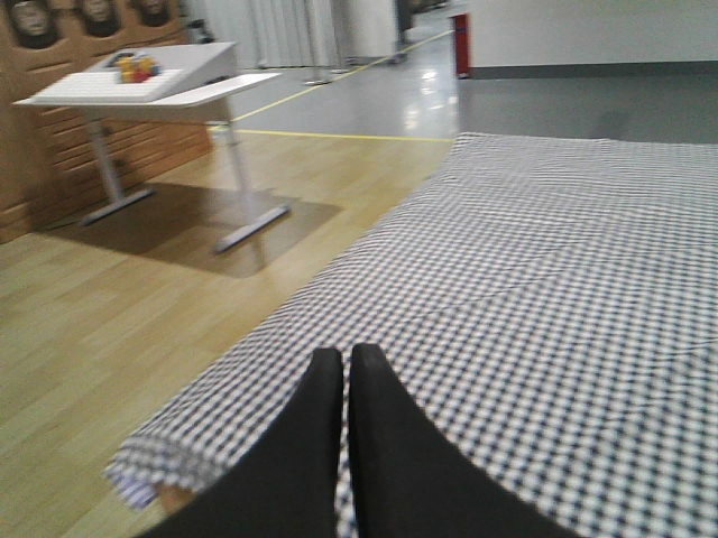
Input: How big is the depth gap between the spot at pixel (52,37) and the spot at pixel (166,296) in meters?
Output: 0.81
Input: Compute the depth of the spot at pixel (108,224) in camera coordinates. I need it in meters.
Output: 3.02
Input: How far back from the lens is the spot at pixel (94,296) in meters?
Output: 2.29
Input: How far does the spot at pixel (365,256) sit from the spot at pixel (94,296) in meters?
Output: 1.63
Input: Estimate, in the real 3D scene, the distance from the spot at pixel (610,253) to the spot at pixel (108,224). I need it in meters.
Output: 2.71
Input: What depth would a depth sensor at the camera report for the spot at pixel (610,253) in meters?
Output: 0.94
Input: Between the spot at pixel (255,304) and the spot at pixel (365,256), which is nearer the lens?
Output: spot at pixel (365,256)
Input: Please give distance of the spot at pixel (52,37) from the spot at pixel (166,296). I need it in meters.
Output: 1.79
